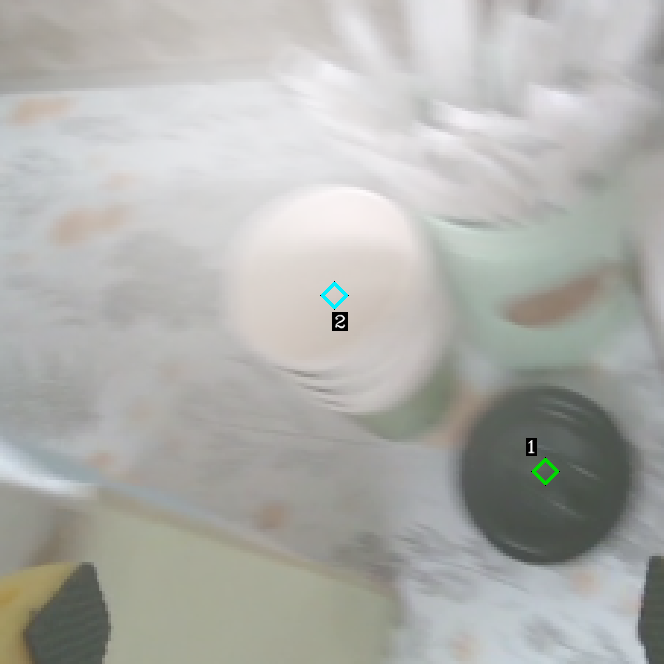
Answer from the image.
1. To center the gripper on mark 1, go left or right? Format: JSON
{"value": "right"}
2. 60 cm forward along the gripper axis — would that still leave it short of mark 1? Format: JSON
{"value": false}
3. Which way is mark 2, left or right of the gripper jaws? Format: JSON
{"value": "left"}
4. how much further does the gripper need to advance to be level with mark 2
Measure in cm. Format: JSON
{"value_cm": 20.7}
